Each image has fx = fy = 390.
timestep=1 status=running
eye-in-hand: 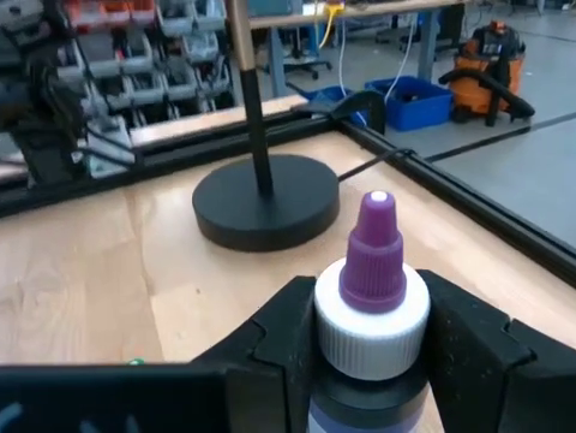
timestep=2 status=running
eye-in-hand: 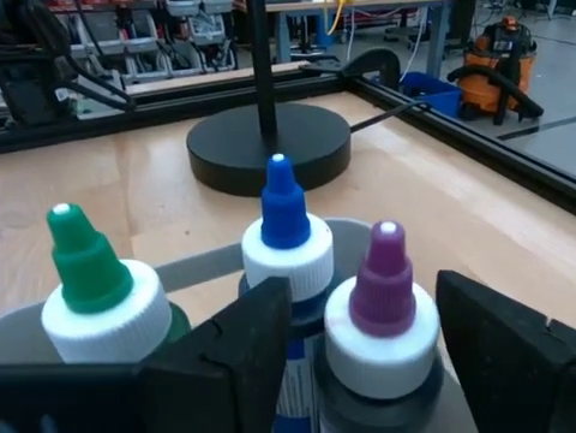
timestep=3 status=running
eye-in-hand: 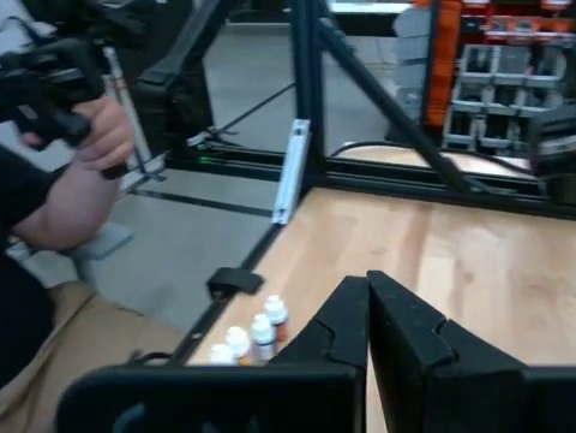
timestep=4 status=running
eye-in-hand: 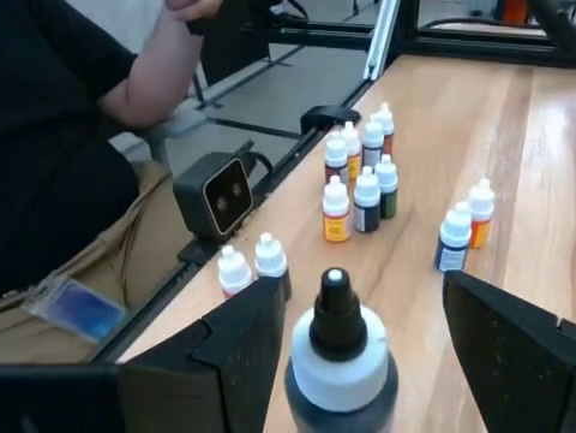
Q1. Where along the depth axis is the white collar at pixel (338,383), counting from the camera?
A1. around 0.10 m

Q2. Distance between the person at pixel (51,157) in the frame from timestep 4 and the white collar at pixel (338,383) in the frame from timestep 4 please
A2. around 0.60 m

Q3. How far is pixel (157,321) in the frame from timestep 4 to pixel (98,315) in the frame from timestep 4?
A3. around 0.35 m

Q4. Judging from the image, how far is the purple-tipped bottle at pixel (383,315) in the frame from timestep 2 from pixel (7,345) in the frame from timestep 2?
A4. around 0.10 m

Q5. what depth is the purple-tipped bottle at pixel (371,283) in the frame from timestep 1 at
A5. around 0.08 m

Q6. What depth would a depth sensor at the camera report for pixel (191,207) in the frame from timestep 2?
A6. around 0.32 m

